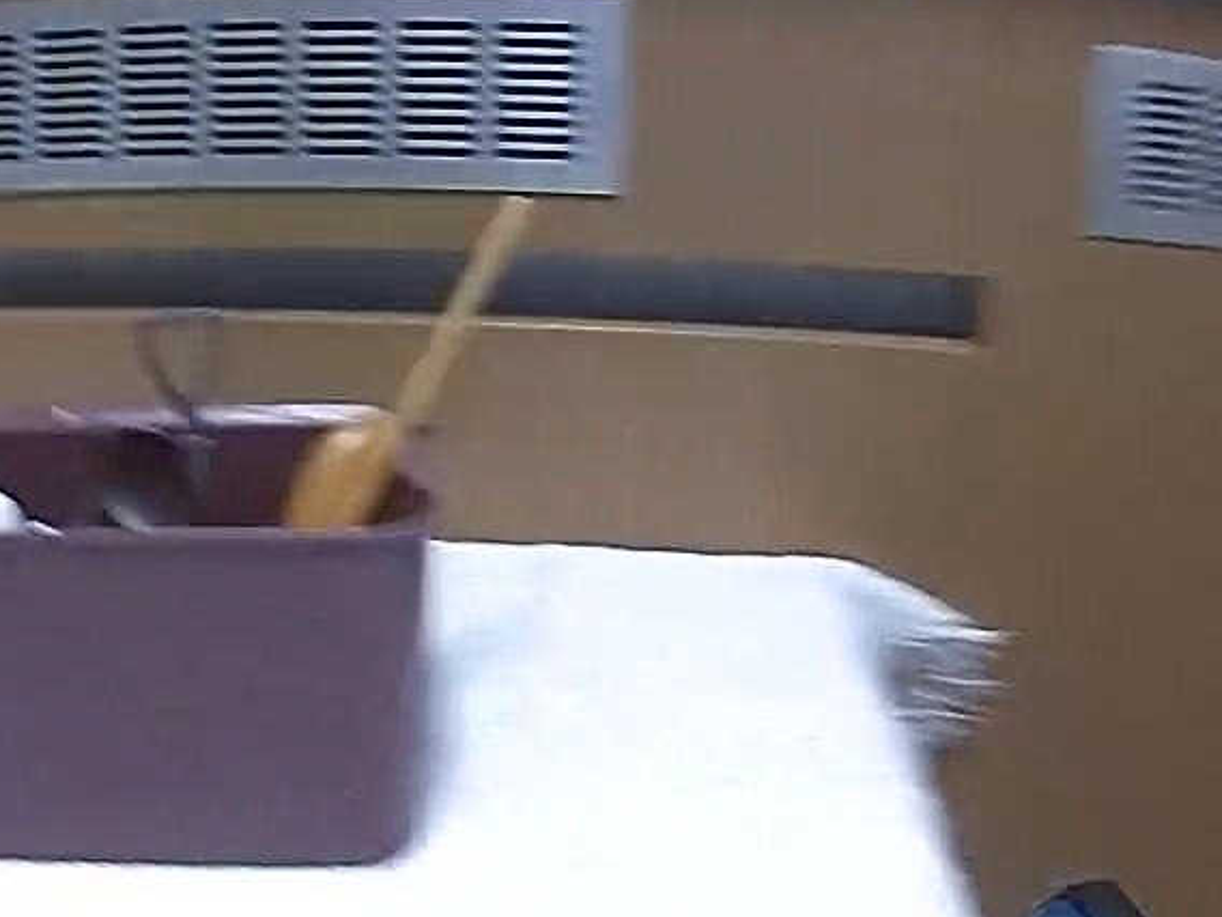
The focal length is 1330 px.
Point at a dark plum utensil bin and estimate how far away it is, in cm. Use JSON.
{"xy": [207, 698], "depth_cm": 33.5}
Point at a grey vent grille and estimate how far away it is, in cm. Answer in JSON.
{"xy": [338, 87], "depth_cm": 49.7}
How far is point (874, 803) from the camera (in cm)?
38.3
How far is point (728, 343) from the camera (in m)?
0.522
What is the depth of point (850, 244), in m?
0.502
